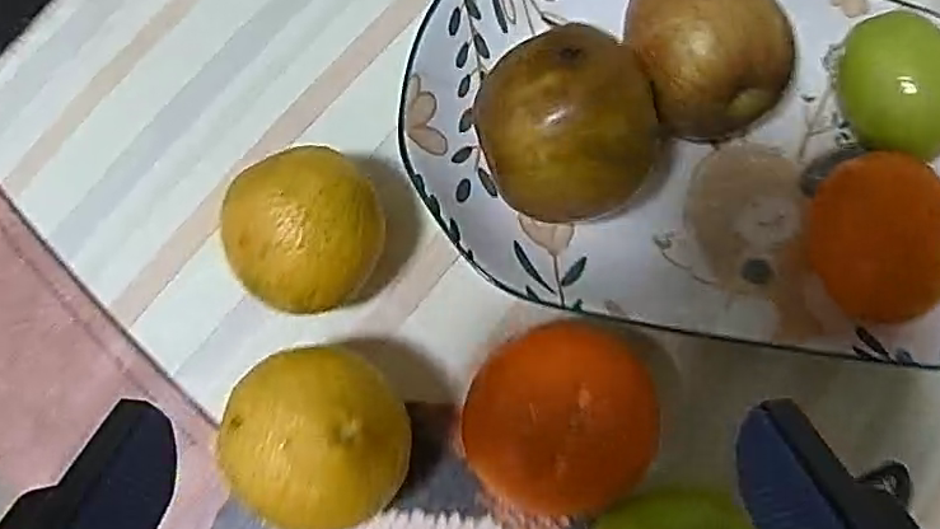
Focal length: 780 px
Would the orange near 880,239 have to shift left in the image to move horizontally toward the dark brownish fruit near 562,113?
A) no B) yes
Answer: B) yes
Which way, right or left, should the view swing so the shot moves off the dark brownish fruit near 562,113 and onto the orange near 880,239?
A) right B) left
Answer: A) right
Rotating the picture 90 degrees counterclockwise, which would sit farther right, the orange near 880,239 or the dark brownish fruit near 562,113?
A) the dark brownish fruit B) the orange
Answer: B) the orange
